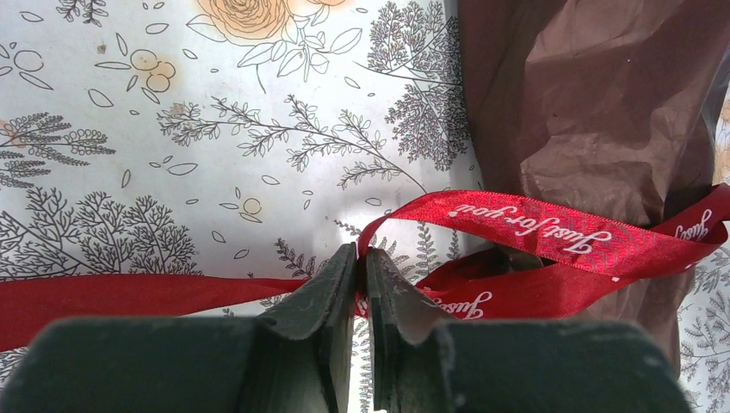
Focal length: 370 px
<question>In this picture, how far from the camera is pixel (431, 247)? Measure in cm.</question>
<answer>Close to 19.9 centimetres.</answer>
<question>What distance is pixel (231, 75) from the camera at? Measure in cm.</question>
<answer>The depth is 16.0 centimetres.</answer>
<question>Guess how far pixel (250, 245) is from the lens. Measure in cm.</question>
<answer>Roughly 16.3 centimetres.</answer>
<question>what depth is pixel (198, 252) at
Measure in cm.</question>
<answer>The camera is 15.5 centimetres from pixel (198, 252).</answer>
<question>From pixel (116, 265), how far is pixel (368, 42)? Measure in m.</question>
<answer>roughly 0.150 metres</answer>
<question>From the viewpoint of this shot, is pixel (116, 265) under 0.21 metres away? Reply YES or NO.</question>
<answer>YES</answer>
